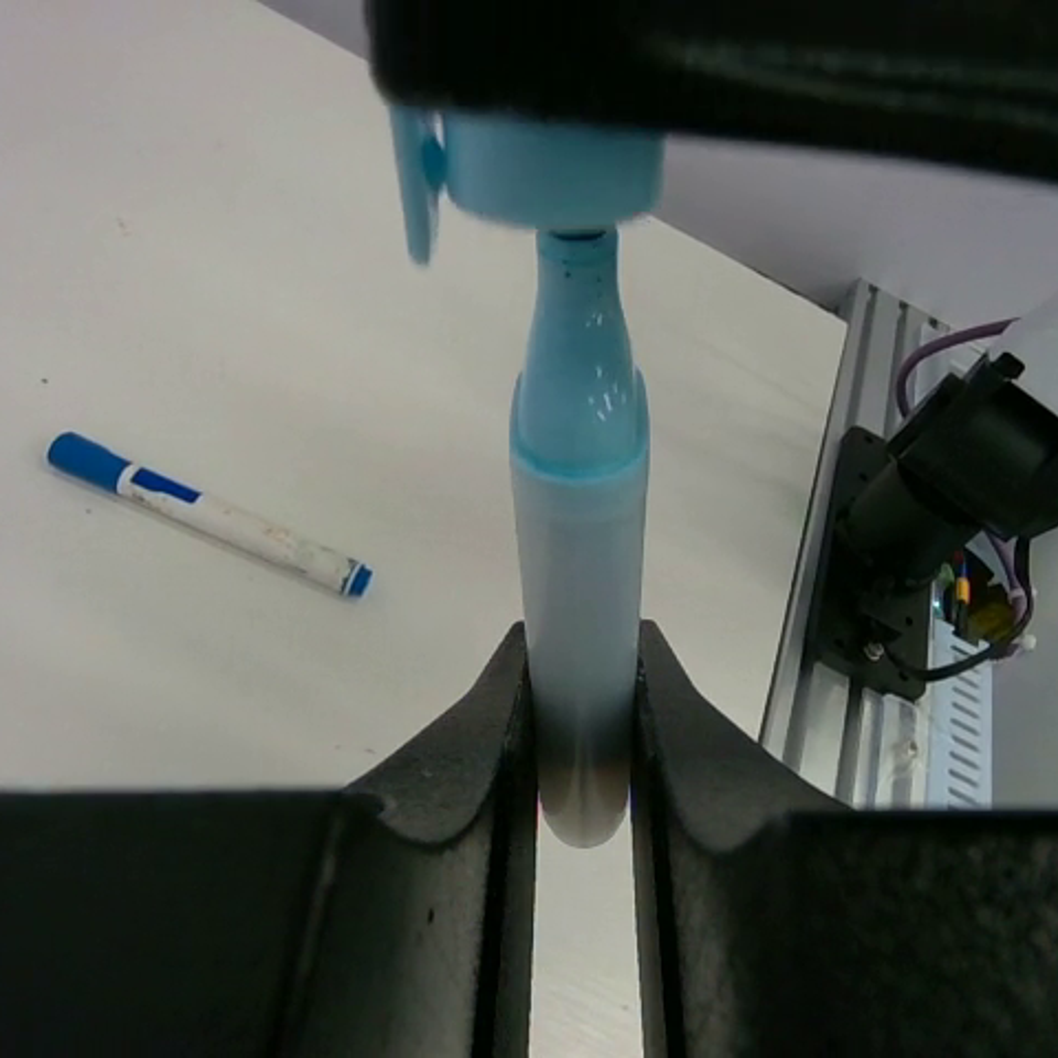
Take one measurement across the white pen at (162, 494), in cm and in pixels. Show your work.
Actual size ≈ 14.6 cm
Edges: (51, 444), (366, 586)
Size in the image = √((366 - 51)² + (586 - 444)²) = 346 px
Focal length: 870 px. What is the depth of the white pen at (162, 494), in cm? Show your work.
Depth = focal length × actual size / size in the image = 870 × 14.6 / 346 = 36.7 cm
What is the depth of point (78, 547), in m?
0.35
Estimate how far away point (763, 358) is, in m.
0.61
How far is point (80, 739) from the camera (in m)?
0.31
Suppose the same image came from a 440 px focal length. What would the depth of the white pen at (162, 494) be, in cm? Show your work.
Depth = focal length × actual size / size in the image = 440 × 14.6 / 346 = 18.6 cm
